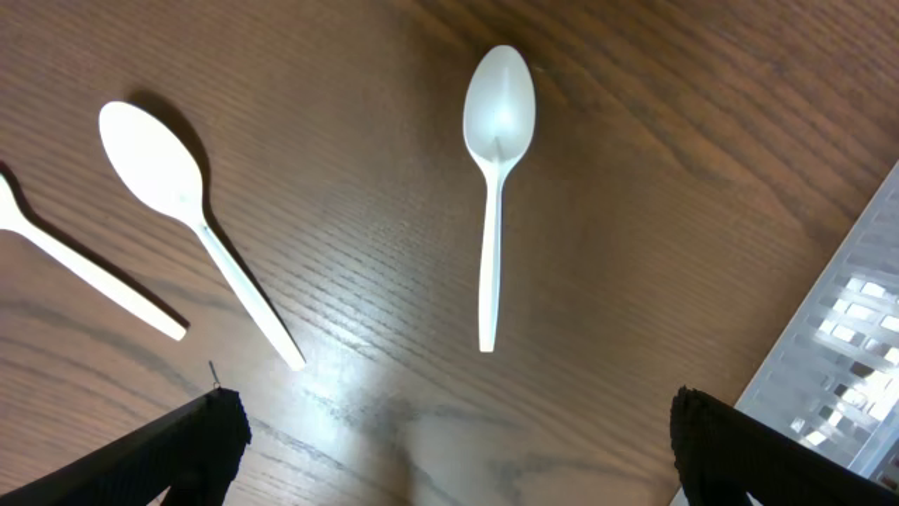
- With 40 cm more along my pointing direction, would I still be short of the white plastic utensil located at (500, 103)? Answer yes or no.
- No
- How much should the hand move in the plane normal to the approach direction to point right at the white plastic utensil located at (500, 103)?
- Right 2.6 cm; up 3.8 cm
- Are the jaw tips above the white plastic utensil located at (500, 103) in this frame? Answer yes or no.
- No
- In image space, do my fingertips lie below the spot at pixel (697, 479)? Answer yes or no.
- No
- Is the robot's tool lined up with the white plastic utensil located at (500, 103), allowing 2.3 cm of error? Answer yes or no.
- No
